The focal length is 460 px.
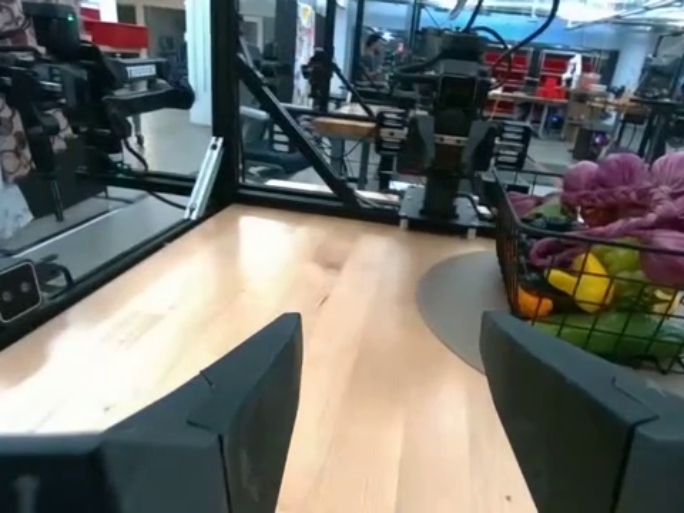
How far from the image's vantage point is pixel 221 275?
532mm

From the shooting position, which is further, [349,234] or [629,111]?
[629,111]

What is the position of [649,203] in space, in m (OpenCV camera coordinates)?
(0.303, -0.053, 0.443)

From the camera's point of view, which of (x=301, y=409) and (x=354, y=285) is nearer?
(x=301, y=409)

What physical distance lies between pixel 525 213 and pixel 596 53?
482.4 centimetres

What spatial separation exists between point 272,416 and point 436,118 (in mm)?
529

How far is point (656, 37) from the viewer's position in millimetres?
4159

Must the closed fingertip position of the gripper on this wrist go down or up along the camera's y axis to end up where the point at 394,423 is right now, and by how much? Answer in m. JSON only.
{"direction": "down", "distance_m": 0.102}

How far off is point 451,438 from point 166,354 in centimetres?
23.6

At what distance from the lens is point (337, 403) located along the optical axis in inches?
13.61

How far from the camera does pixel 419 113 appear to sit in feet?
1.823

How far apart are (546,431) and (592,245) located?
0.344m

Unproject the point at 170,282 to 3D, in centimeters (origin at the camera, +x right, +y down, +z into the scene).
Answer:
(-18.6, 2.9, 50.9)

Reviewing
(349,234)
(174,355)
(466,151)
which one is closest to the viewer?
(174,355)

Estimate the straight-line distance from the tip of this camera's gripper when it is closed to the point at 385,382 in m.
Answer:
0.278

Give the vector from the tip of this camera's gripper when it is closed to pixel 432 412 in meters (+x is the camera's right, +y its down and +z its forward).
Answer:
(0.054, 0.098, 0.235)

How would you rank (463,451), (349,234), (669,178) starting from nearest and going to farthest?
1. (463,451)
2. (669,178)
3. (349,234)

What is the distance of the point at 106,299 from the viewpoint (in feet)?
1.519

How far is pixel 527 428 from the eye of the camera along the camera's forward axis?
8.7cm

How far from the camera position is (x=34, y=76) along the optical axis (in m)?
0.692

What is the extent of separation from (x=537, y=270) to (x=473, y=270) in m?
0.173

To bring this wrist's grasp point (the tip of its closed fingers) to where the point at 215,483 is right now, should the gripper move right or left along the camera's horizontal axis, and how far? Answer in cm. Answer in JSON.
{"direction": "left", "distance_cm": 2.9}

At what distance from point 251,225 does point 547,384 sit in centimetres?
64.5

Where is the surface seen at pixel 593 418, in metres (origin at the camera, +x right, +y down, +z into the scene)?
(0.037, 0.024, 0.067)

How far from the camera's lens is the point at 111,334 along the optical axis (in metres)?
0.409

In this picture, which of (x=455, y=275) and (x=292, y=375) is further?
(x=455, y=275)

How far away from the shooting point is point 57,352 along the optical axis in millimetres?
380
